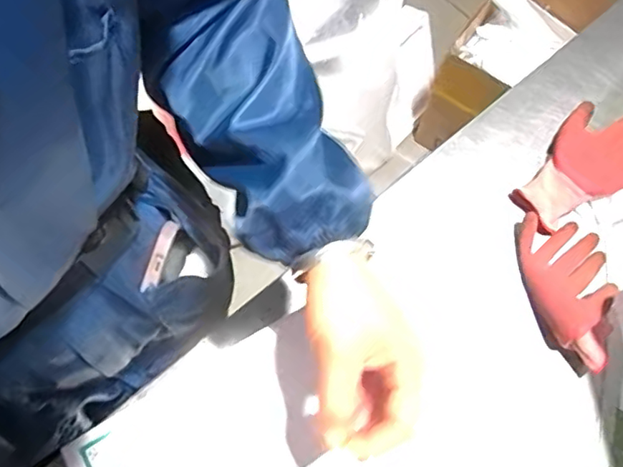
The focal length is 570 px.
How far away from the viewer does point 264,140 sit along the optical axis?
32.5cm

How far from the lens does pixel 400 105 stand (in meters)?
1.454

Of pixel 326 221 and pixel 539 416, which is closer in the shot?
pixel 326 221

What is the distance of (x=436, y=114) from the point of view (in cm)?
142.4

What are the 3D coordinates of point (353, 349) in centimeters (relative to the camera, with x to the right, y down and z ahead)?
(2.4, 6.6, 32.2)

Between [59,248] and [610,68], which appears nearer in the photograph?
[59,248]

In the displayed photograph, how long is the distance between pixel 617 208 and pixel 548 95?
16.7 centimetres

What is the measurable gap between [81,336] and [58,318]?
36mm

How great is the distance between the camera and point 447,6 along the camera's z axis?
164.8 centimetres

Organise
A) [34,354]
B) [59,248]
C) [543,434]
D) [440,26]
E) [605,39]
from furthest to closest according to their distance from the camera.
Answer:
[440,26], [605,39], [543,434], [34,354], [59,248]

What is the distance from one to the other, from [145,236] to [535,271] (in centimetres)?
41.4

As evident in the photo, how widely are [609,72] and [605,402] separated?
416 millimetres

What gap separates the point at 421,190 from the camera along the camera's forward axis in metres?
0.712

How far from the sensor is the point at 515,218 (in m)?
0.669

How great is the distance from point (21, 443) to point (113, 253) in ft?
0.562

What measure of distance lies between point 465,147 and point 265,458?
438 millimetres

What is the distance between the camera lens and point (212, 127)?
35.9 centimetres

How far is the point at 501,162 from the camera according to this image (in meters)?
0.692

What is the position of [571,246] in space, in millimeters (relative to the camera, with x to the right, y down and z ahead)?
(292, 15, 634)

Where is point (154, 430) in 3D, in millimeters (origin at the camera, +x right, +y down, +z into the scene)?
(-121, 152, 442)

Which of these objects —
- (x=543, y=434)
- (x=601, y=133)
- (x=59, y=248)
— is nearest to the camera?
(x=59, y=248)

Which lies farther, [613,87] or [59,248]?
[613,87]

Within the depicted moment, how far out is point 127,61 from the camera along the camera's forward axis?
29.6cm
